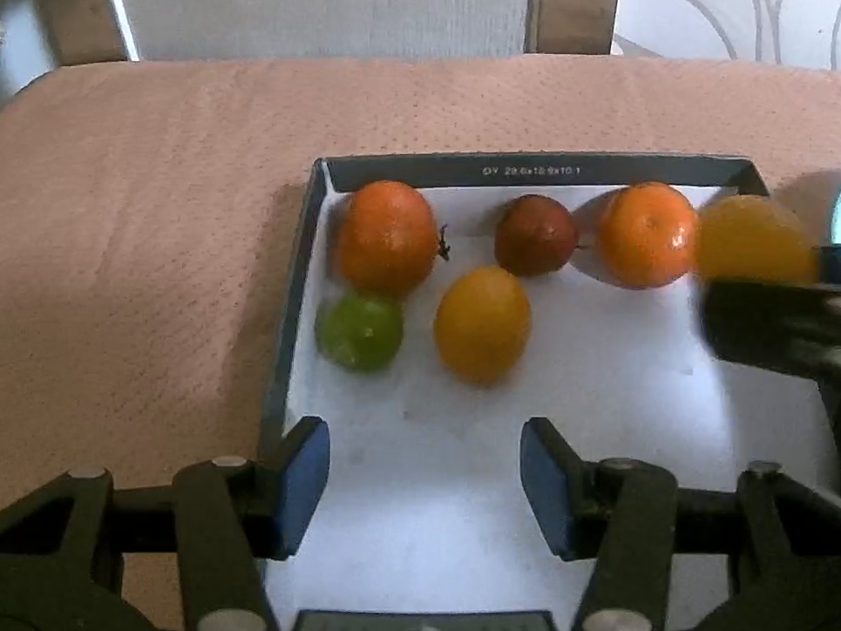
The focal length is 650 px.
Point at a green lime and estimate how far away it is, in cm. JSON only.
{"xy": [360, 330], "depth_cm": 21.4}
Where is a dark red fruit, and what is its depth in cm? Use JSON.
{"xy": [532, 232], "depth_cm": 23.5}
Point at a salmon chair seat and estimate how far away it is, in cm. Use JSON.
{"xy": [123, 255], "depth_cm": 27.1}
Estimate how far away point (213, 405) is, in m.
0.22
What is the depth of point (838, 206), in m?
0.23
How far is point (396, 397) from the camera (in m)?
0.22
